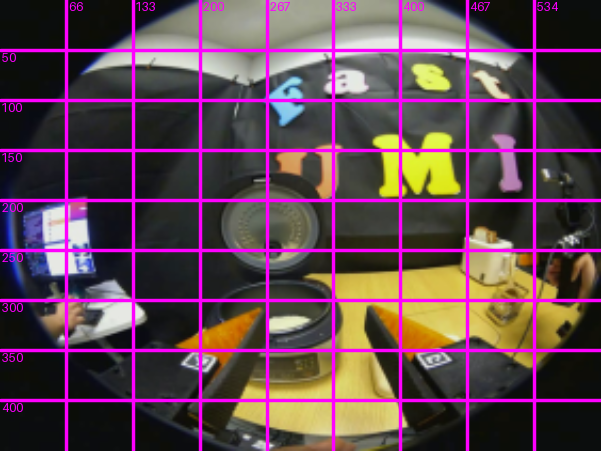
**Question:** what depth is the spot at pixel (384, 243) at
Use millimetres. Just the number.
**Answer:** 716

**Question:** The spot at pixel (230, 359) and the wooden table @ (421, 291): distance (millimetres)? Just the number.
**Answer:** 603

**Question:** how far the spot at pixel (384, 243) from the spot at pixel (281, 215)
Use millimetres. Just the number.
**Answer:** 508

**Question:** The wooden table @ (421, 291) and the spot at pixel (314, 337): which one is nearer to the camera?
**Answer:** spot at pixel (314, 337)

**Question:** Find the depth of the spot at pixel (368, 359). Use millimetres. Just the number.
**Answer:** 262

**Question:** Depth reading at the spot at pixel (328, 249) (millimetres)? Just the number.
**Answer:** 805

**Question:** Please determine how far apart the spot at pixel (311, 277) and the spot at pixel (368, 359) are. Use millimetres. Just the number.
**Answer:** 533

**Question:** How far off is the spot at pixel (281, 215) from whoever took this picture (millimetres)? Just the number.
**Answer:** 369

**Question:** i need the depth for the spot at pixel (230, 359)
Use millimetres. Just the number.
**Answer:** 70

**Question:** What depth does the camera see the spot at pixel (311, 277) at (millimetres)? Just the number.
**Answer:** 789

